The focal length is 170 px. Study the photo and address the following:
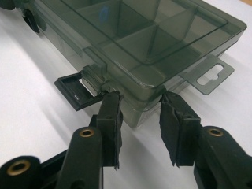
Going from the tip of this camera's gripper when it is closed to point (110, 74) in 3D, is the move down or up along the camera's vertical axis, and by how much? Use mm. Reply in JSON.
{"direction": "up", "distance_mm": 20}

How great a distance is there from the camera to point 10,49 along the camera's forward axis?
0.546ft

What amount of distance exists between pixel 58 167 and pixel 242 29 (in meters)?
0.172

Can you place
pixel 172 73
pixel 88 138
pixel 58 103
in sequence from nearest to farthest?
pixel 88 138 → pixel 172 73 → pixel 58 103

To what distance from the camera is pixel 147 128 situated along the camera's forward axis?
0.131 meters

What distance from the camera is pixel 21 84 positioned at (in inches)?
5.66

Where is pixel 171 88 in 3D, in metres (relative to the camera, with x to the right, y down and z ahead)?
(0.028, -0.004, 0.105)

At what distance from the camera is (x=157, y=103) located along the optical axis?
0.106 meters

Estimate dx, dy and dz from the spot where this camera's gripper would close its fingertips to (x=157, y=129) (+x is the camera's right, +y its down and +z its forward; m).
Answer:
(0.016, 0.019, 0.020)

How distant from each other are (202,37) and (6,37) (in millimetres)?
189

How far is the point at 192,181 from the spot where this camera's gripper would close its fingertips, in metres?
0.060

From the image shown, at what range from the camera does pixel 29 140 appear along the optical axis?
11.7 centimetres

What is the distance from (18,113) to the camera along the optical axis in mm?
128

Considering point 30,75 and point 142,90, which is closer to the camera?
point 142,90

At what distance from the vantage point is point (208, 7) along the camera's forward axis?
0.166 metres

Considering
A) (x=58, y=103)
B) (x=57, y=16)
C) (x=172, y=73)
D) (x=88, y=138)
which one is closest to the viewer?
(x=88, y=138)

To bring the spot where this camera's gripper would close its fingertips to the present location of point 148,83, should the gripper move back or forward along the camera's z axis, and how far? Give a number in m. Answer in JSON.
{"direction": "back", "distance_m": 0.029}

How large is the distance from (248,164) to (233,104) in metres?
0.120

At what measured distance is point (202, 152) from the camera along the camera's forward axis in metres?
0.063

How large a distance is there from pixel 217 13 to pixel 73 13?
132mm

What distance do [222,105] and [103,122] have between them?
127 millimetres

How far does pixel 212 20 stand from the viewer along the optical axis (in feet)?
0.525

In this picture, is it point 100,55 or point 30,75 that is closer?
point 100,55

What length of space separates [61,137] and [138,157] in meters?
0.057

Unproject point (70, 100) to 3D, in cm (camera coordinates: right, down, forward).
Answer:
(-3.4, 0.4, 10.5)

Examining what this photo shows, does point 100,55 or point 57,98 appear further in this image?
point 57,98

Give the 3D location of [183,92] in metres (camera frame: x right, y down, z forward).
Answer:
(0.053, -0.002, 0.157)
